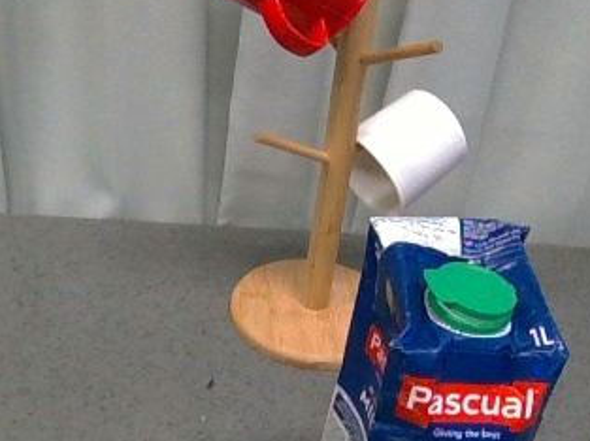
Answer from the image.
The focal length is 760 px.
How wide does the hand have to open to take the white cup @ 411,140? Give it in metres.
0.085m.
